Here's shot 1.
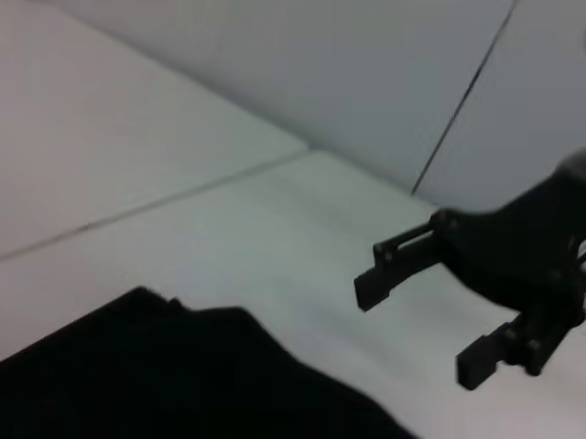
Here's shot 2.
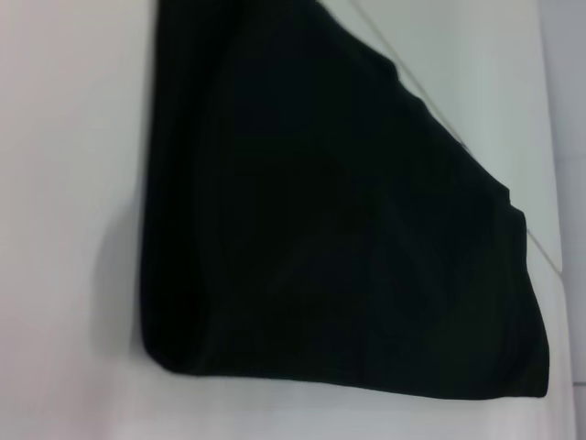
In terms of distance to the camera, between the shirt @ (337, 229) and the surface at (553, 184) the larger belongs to the surface at (553, 184).
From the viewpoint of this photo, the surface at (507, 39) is 0.793 metres away.
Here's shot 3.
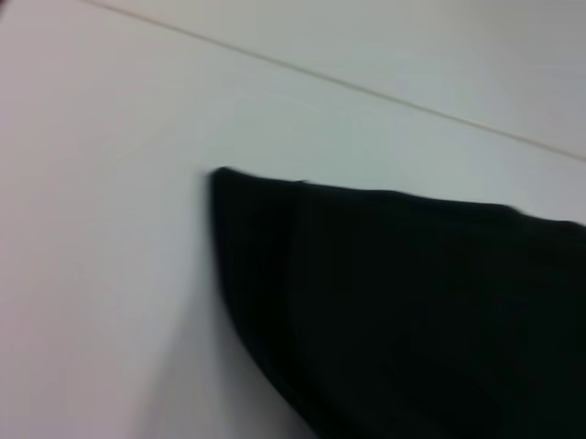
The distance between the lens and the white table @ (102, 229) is 0.261 metres.
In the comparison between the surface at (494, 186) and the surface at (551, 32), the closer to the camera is the surface at (494, 186).
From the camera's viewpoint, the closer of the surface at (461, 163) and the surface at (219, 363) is the surface at (219, 363).
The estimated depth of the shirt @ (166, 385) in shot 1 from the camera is 0.336 metres.
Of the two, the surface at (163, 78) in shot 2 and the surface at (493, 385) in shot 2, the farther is the surface at (493, 385) in shot 2.
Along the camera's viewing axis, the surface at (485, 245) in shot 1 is 0.306 metres out.
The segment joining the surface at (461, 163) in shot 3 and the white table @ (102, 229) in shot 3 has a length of 0.257 metres.
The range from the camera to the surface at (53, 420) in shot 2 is 0.167 metres.
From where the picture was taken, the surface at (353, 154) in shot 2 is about 0.322 metres away.
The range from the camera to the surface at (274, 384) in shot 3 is 0.267 metres.
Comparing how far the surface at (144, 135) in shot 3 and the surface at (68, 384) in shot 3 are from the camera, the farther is the surface at (144, 135) in shot 3.
